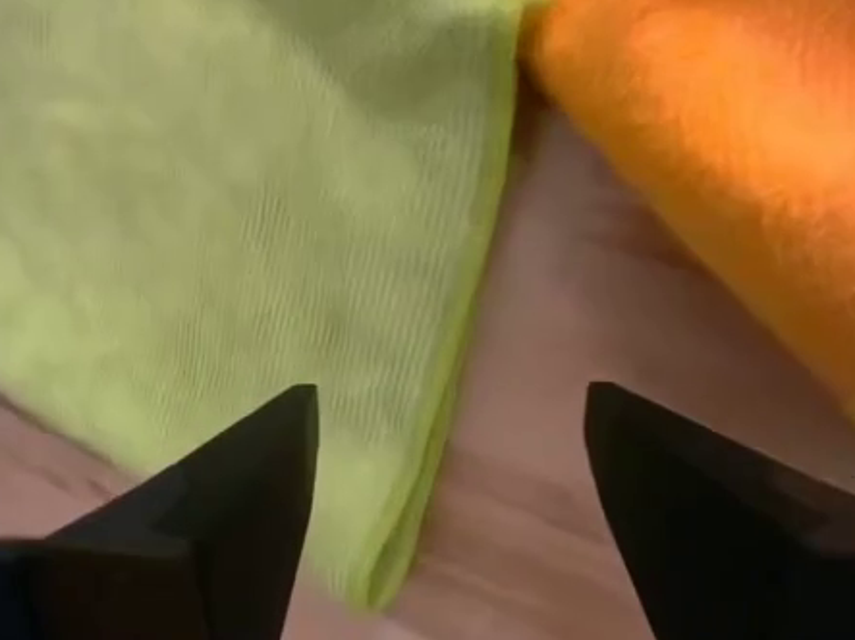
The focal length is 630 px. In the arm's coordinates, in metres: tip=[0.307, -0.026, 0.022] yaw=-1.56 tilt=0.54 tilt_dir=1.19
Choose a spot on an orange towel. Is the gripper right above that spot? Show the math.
Orange towel: at (780, 80)
Going straight down, the gripper lands at: (519, 367)
Error right in the image ≈ 0.044 m
Error up in the image ≈ 0.053 m
Image right, in the arm's axes = (cos(yaw), sin(yaw)) = (cos(-1.56), sin(-1.56)) = (0.011, -1.000)
Image up, in the arm's axes = (-sin(yaw), cos(yaw)) = (1.000, 0.011)
Move = error right × image right + error up × image up = 0.044 × (0.011, -1.000) + 0.053 × (1.000, 0.011) = (0.053, -0.043) m
New position = tip + move = (0.307, -0.026) + (0.053, -0.043) = (0.360, -0.069) m
Length of the move = √(0.053² + (-0.043)²) = 0.068 m
Lined up (within 0.02 m)? 0.068 ≥ 0.02, so no
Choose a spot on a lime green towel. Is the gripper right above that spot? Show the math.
Lime green towel: at (159, 149)
Going straight down, the gripper lands at: (519, 367)
Error right in the image ≈ -0.101 m
Error up in the image ≈ 0.050 m
Image right, in the arm's axes = (cos(yaw), sin(yaw)) = (cos(-1.56), sin(-1.56)) = (0.011, -1.000)
Image up, in the arm's axes = (-sin(yaw), cos(yaw)) = (1.000, 0.011)
Move = error right × image right + error up × image up = -0.101 × (0.011, -1.000) + 0.050 × (1.000, 0.011) = (0.049, 0.102) m
New position = tip + move = (0.307, -0.026) + (0.049, 0.102) = (0.356, 0.076) m
Length of the move = √(0.049² + 0.102²) = 0.113 m
Lined up (within 0.02 m)? 0.113 ≥ 0.02, so no
